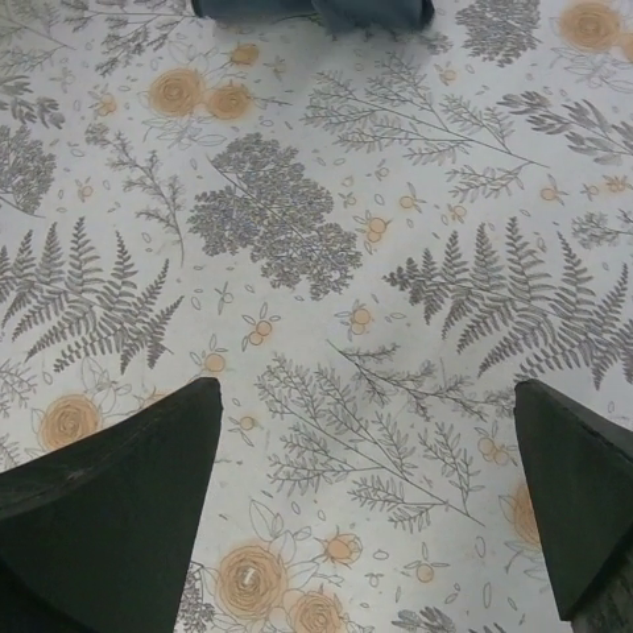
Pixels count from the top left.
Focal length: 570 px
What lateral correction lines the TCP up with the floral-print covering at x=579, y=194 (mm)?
right by 131
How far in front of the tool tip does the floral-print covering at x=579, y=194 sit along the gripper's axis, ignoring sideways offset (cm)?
20.6
